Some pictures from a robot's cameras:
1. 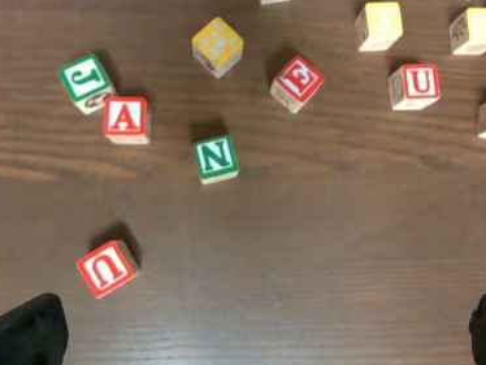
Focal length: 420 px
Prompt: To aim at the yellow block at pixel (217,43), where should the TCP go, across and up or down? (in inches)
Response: 1.4 inches to the left, 0.6 inches up

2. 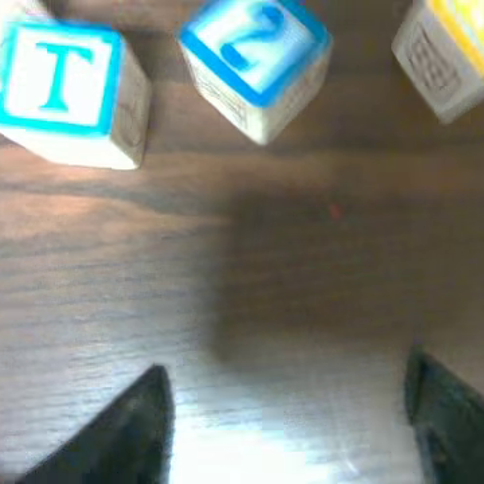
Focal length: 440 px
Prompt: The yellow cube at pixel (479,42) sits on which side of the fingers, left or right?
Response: right

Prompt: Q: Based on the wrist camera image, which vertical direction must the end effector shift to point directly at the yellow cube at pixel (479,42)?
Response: up

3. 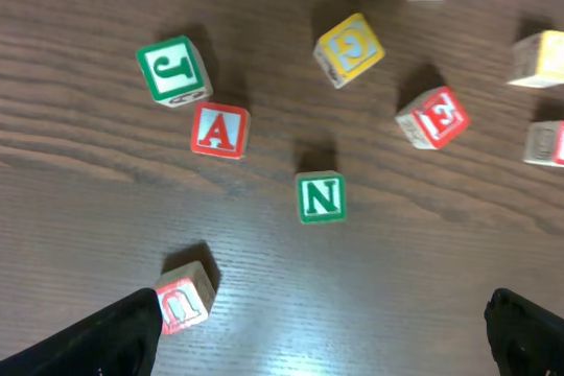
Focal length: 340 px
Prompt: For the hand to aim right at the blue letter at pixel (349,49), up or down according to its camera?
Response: up

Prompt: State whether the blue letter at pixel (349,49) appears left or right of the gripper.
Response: right

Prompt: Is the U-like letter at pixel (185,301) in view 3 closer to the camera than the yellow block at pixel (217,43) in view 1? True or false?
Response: true

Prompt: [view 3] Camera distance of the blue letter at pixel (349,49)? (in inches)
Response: approximately 7.9 inches

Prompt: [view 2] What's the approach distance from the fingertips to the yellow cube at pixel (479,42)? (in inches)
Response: approximately 2.2 inches

